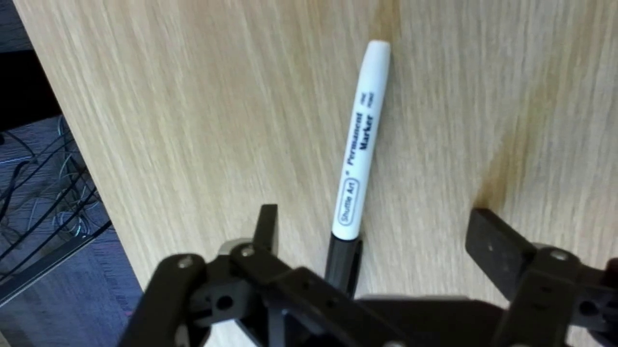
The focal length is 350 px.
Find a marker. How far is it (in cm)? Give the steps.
Location: (346, 244)
Endpoints: (343, 165), (369, 169)
Span in pixels = √((369 − 343)² + (169 − 165)²) = 26 px
Physical span ≈ 1.2 cm
Depth = focal length × physical span / span in pixels = 350 × 1.2 / 26 = 16.2 cm
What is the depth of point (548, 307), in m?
0.084
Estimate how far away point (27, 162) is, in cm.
110.9
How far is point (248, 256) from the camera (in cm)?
11.2
